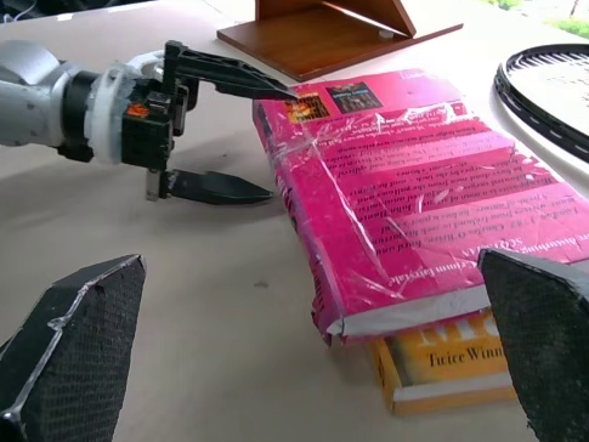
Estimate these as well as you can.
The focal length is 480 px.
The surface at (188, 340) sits 25.5 centimeters from the camera.
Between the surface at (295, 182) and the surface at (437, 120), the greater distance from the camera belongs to the surface at (437, 120).
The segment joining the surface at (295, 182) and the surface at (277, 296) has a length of 7.0 centimeters.
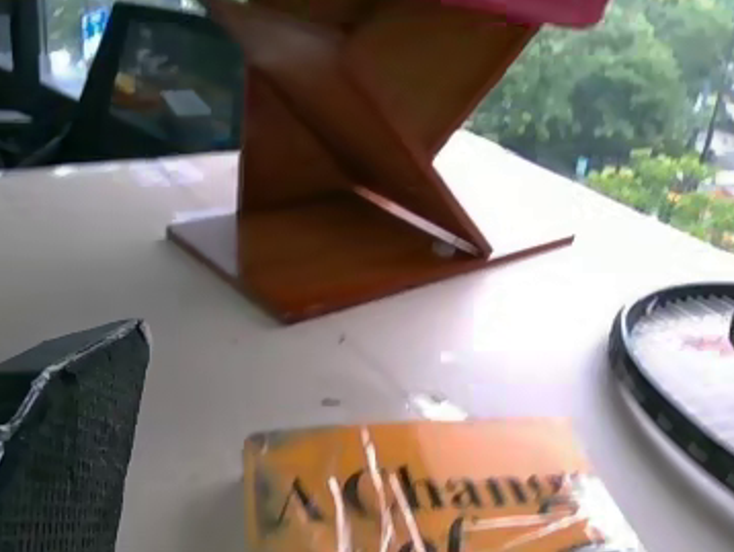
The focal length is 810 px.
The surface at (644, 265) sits 60.7 centimeters from the camera.
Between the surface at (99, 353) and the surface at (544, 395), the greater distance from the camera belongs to the surface at (544, 395).
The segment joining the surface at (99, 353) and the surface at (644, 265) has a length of 57.1 centimeters.
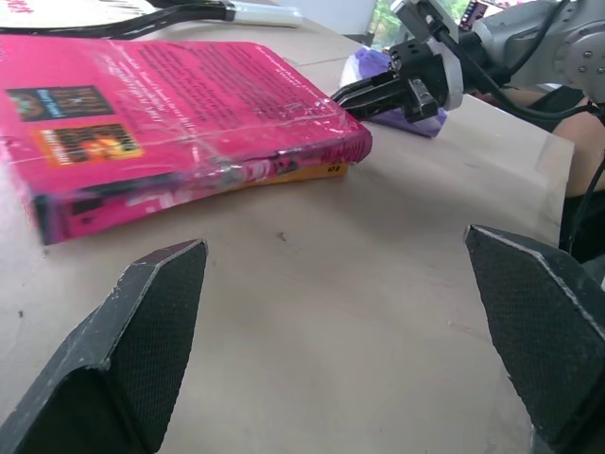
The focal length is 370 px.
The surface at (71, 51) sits 24.2 centimeters from the camera.
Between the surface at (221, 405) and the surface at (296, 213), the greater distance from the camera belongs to the surface at (296, 213).
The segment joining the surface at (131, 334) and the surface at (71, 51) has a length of 25.7 centimeters.
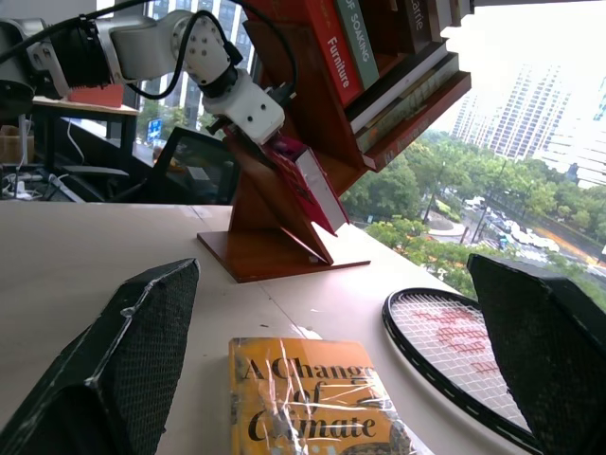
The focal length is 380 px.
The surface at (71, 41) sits 33.6 centimeters from the camera.
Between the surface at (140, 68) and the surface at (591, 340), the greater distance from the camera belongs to the surface at (140, 68).
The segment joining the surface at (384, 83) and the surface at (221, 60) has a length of 24.1 centimeters.
